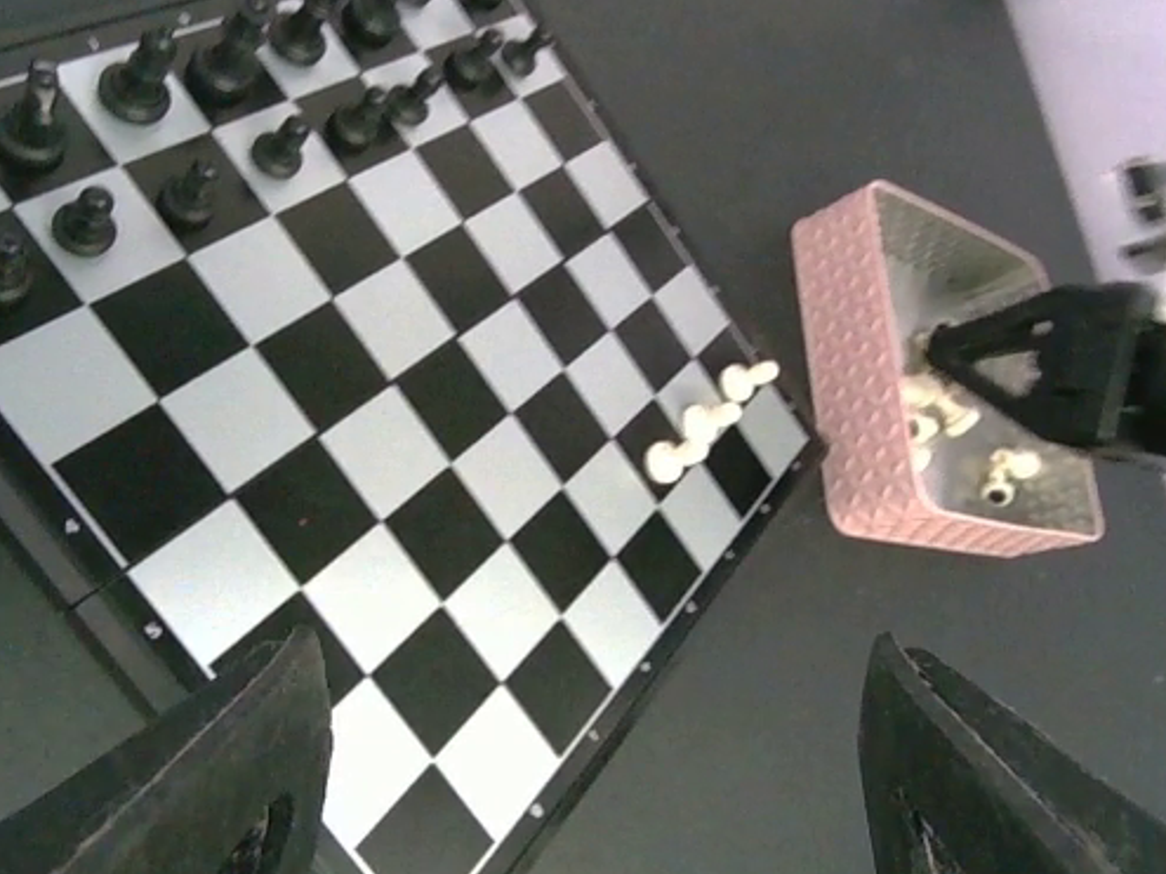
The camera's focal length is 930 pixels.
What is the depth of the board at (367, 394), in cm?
29.0
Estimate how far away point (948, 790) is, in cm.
7.2
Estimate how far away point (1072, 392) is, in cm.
36.5
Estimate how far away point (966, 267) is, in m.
0.565
